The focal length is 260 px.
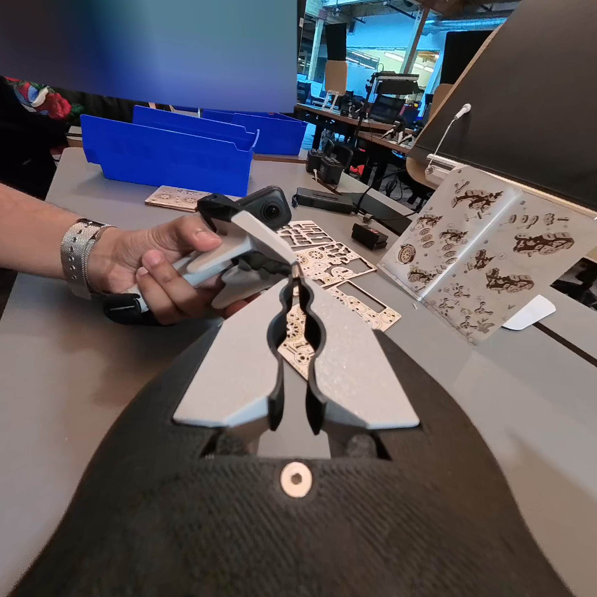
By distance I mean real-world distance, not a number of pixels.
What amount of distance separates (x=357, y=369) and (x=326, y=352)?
0.012m

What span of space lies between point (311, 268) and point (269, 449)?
0.250m

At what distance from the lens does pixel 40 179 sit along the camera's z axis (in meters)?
0.870

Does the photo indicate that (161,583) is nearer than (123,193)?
Yes

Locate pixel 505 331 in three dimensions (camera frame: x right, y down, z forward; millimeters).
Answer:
(276, 45, 343)

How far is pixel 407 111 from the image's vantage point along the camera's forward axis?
3397 millimetres

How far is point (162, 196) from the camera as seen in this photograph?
1.522 feet

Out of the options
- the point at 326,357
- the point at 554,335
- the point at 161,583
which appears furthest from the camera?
the point at 554,335

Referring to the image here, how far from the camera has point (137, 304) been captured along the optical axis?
0.643 feet

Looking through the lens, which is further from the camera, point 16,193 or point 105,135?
point 105,135

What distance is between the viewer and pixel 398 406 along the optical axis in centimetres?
6.7

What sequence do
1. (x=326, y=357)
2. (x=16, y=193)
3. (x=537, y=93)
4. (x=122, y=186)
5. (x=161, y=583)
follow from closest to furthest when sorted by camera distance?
(x=161, y=583) → (x=326, y=357) → (x=16, y=193) → (x=537, y=93) → (x=122, y=186)

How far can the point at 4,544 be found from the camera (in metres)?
0.127

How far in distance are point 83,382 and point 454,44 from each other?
2.151 metres

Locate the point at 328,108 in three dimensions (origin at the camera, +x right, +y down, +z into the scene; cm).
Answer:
(30.4, -193.2, 265.6)

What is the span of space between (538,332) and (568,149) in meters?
0.225

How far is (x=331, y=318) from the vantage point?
10.0 centimetres

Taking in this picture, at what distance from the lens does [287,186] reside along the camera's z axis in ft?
2.193

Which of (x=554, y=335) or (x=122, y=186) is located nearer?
(x=554, y=335)

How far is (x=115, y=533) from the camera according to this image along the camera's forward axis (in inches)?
1.67

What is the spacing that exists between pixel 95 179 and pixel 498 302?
0.677m

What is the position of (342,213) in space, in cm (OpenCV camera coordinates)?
(9.9, -19.0, 58.4)

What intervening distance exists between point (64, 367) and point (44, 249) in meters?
0.099
